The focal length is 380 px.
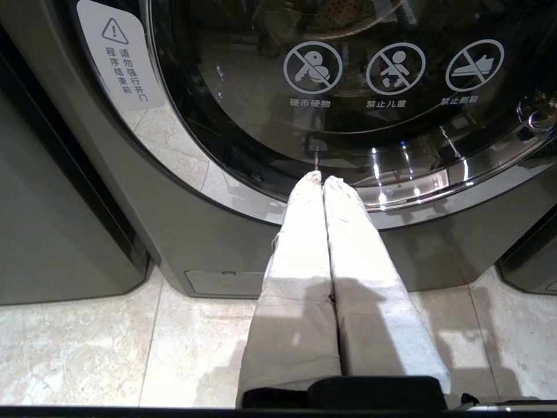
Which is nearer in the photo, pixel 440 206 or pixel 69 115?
pixel 69 115

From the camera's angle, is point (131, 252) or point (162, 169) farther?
point (131, 252)

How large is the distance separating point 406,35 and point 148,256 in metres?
0.68

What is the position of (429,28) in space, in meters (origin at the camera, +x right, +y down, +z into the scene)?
(0.126, -0.150, 0.312)

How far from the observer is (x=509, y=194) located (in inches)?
19.67

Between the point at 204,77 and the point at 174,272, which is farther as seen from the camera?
the point at 174,272

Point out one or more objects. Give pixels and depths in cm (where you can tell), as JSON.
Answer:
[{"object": "round door glass", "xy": [380, 87]}, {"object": "floor", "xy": [61, 348], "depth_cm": 76.3}]

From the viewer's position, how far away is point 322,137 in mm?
418

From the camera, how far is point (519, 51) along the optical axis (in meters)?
0.34

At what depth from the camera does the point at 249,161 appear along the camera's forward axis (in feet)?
1.45

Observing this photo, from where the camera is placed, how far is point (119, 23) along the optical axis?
294 mm

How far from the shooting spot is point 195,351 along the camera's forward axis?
752 mm

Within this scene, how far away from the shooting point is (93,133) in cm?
40.1

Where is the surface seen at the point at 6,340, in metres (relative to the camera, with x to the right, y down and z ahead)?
(-0.553, 0.267, 0.777)

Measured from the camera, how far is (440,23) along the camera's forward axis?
0.31m

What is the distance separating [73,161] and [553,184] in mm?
645

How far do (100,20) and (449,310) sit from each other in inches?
30.78

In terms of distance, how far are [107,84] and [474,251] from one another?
61.4cm
